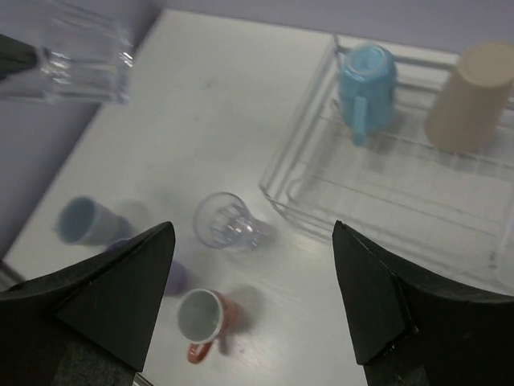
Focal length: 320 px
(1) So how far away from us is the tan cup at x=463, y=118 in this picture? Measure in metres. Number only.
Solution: 0.374
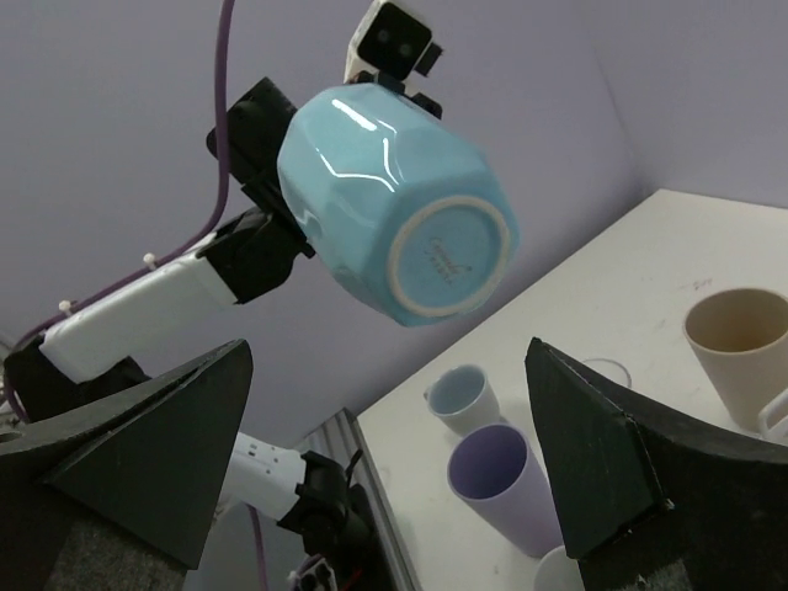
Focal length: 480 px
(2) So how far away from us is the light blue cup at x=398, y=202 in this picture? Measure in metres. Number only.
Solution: 0.153
